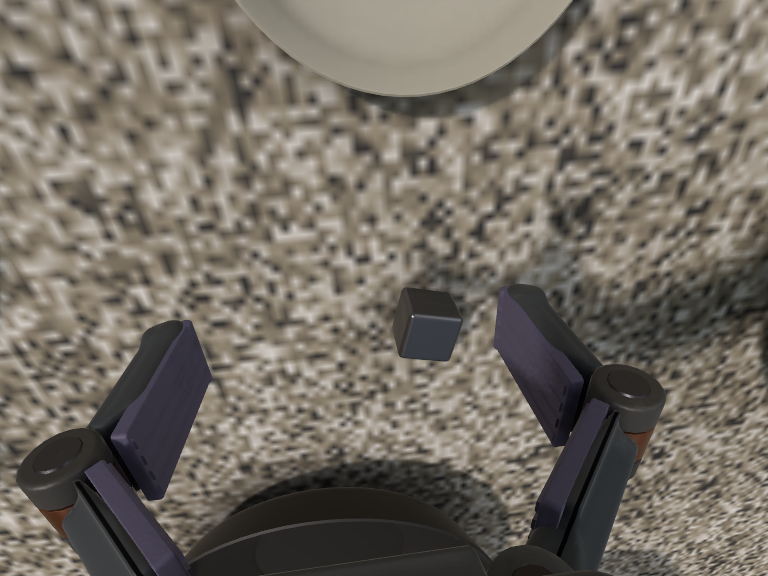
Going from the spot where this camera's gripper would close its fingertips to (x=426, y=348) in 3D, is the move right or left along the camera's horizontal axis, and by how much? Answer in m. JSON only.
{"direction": "right", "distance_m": 0.048}

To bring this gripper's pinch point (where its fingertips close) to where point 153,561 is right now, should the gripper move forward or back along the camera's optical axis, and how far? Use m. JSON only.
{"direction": "back", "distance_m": 0.069}

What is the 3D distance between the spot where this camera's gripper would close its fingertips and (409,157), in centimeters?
22.8

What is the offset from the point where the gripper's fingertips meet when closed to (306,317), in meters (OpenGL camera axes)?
(-0.064, -0.014, -0.257)

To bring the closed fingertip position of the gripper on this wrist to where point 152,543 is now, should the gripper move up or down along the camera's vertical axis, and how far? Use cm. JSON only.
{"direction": "down", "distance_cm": 2.8}

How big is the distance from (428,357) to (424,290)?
0.062 m

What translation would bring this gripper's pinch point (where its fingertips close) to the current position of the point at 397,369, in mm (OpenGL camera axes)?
(25, -73, -303)

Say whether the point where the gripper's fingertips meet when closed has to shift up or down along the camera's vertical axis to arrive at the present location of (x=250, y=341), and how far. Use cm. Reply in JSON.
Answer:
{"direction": "down", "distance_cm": 3.8}

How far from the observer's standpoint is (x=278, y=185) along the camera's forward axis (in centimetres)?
32.6

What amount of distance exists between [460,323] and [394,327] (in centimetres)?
6.9

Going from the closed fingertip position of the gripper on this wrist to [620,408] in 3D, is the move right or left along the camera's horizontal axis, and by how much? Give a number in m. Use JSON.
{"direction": "right", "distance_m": 0.061}

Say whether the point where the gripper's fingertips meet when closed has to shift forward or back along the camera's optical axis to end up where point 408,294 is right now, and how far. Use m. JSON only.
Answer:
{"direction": "forward", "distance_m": 0.237}

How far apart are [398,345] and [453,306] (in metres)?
0.061

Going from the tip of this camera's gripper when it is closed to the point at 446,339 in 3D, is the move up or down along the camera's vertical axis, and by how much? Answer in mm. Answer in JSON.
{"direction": "down", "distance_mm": 31}

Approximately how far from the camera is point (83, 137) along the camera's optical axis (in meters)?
0.294

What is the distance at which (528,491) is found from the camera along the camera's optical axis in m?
0.580

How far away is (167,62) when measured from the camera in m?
0.277

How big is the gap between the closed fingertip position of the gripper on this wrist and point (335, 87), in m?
0.228

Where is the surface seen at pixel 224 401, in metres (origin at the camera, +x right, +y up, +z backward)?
(-0.169, -0.120, -0.433)

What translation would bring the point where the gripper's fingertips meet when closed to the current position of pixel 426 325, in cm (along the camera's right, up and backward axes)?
(4.7, -1.8, -21.5)
